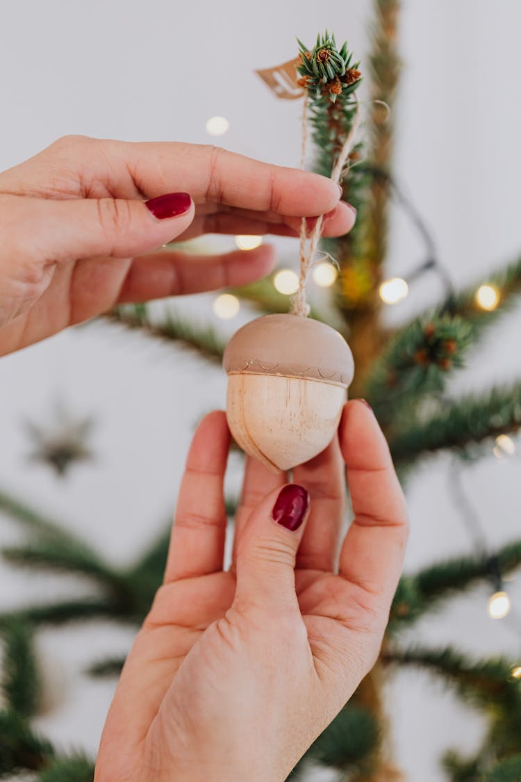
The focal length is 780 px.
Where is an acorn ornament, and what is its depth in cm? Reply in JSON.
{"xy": [297, 344], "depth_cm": 25.5}
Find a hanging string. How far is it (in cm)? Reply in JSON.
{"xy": [316, 230], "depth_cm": 27.0}
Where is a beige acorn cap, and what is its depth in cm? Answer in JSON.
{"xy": [290, 350], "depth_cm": 25.4}
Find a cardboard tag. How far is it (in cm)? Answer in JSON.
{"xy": [283, 80], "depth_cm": 26.8}
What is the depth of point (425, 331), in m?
0.273
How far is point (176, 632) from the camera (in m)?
0.290
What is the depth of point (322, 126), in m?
0.277
